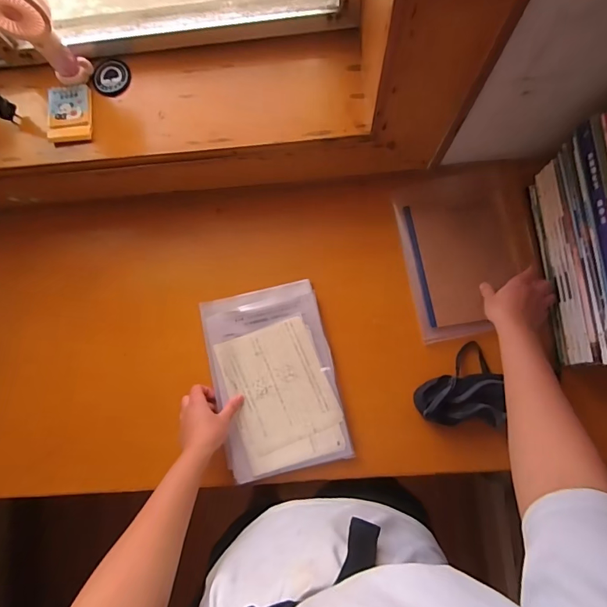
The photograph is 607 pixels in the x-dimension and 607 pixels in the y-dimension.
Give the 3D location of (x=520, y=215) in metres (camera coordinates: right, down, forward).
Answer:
(0.356, -0.144, 0.662)

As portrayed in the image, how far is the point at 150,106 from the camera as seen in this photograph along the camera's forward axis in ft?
2.02

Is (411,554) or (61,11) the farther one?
(61,11)

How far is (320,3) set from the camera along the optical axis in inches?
22.48

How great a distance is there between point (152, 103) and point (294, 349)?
437 millimetres

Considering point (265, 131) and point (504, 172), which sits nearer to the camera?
point (265, 131)

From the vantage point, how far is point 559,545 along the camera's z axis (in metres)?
0.30

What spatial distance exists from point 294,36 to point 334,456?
0.65 meters

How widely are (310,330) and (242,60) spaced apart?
43.5 cm

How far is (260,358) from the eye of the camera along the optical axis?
648mm

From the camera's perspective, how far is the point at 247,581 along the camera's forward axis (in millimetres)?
404

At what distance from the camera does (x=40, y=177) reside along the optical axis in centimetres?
64.7

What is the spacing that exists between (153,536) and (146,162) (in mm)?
503

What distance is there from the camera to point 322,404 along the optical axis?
0.63 metres

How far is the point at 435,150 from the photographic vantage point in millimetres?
628

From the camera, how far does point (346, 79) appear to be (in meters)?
0.60

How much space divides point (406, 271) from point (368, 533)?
39.2 cm

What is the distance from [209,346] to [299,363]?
0.15 m

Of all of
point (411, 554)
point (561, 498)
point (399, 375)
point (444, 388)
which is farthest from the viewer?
point (399, 375)

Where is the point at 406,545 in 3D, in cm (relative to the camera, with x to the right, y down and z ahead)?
(12.0, 28.2, 47.1)

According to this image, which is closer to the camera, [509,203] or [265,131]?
[265,131]

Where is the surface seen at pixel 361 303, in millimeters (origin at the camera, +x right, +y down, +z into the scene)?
(96, 0, 674)

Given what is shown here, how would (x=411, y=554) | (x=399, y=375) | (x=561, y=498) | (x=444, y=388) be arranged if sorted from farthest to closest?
1. (x=399, y=375)
2. (x=444, y=388)
3. (x=411, y=554)
4. (x=561, y=498)
